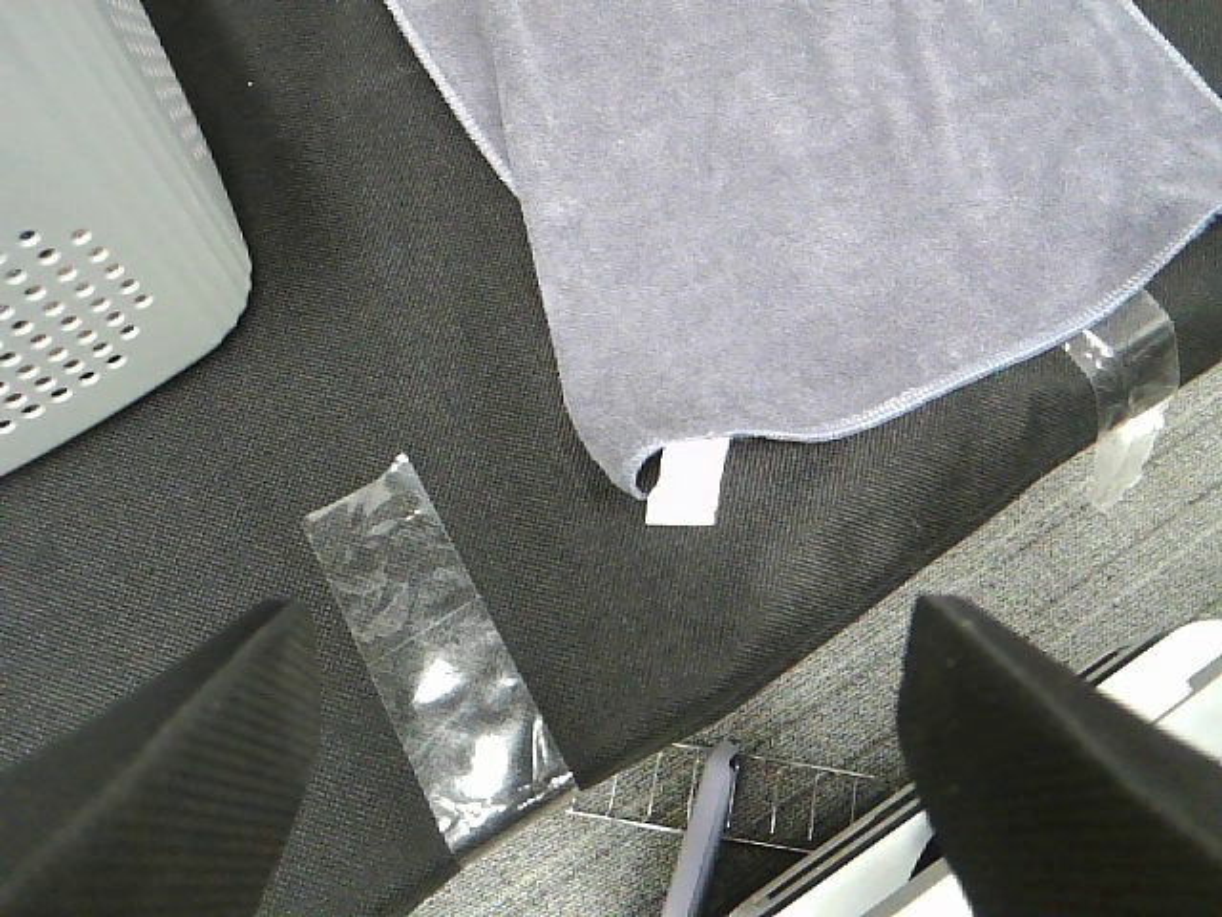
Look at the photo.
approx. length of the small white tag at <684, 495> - 31 millimeters.
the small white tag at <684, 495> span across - 22 millimeters.
